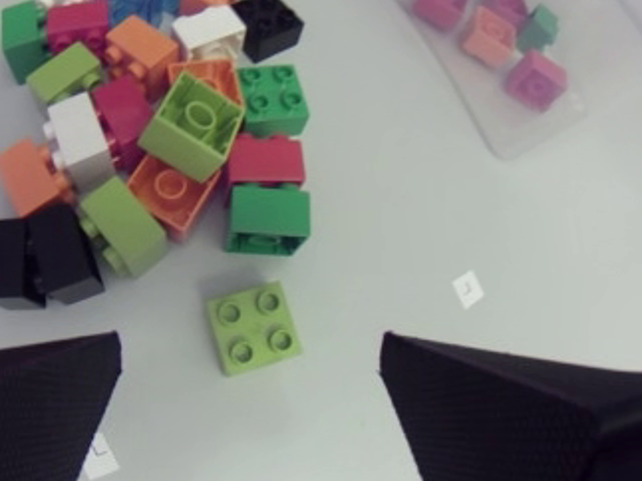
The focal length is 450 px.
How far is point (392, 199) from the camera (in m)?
0.225
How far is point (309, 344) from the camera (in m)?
0.195
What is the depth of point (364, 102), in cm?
24.1
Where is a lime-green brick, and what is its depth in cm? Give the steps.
Location: (249, 317)
Edge pixels: (242, 290), (264, 365)
Size in pixels = √((264 − 242)² + (365 − 290)²) = 78 px
Physical size ≈ 3.1 cm
Distance from the camera = focal length × physical size ÷ size in pixels = 450 × 3.1 ÷ 78 = 17.9 cm
